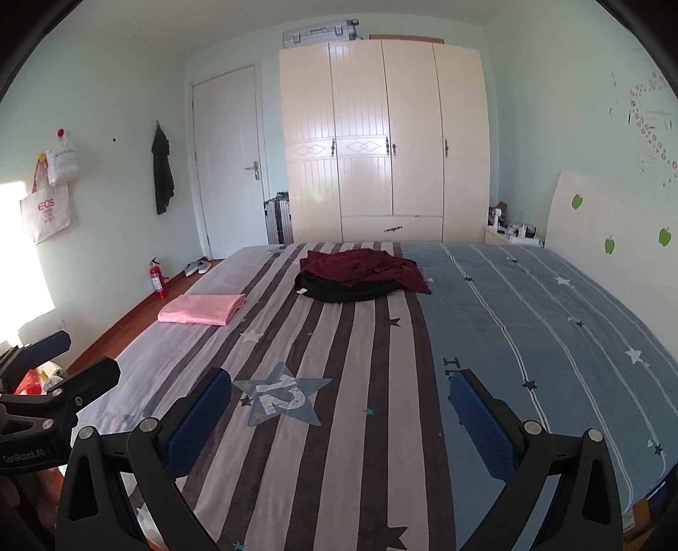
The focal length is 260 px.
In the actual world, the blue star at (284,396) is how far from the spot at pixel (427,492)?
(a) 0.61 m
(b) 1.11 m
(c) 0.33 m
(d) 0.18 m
(c) 0.33 m
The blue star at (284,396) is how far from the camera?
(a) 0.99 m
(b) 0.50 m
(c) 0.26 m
(b) 0.50 m
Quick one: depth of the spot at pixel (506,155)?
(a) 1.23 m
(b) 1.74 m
(b) 1.74 m
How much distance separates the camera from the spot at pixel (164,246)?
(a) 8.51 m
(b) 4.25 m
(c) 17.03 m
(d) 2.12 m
(d) 2.12 m
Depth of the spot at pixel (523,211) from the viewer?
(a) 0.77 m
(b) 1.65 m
(b) 1.65 m
